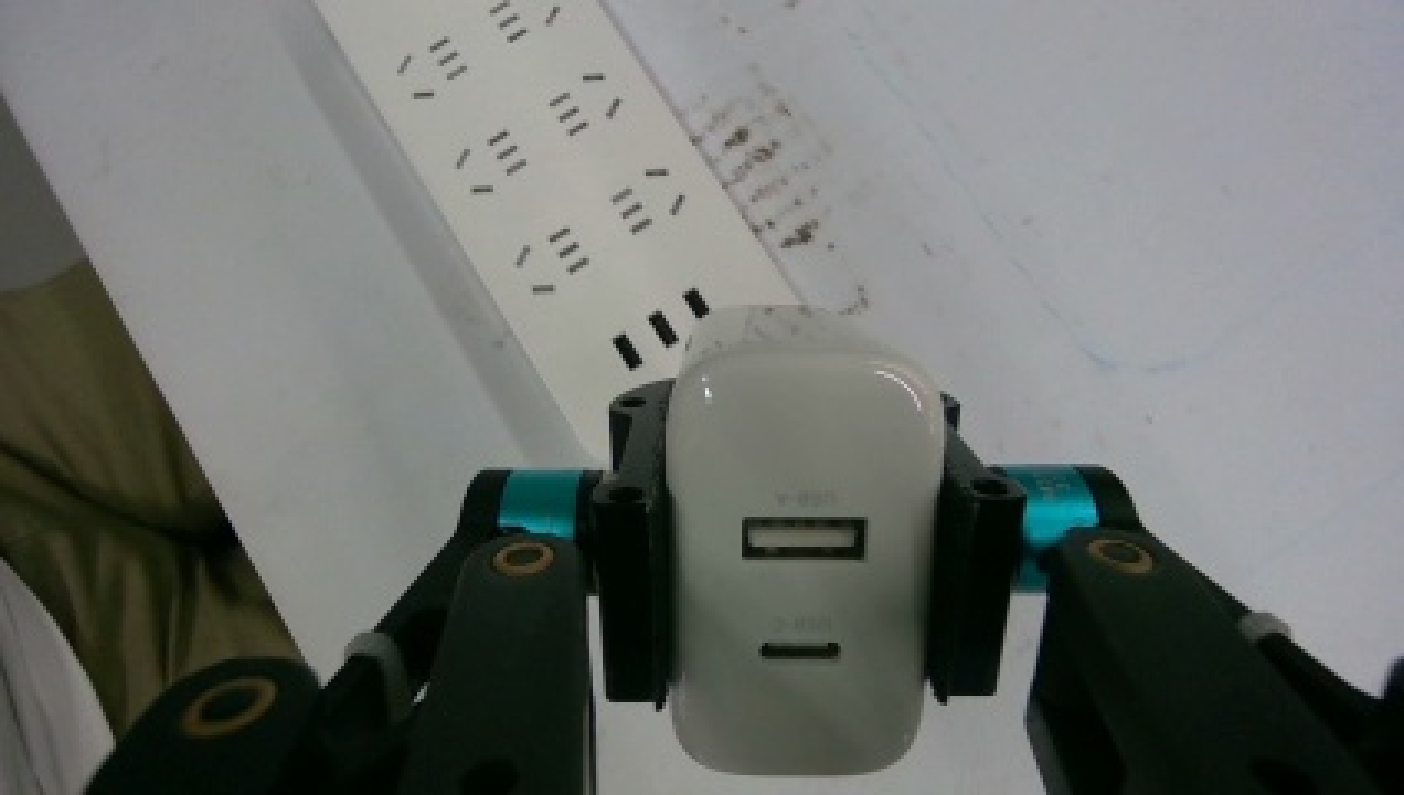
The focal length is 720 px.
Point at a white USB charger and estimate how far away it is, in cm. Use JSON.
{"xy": [806, 554], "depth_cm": 8.3}
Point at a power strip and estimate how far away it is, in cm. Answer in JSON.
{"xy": [564, 183], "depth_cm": 24.8}
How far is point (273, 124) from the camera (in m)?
0.28
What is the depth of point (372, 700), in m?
0.06
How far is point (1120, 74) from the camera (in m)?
0.27
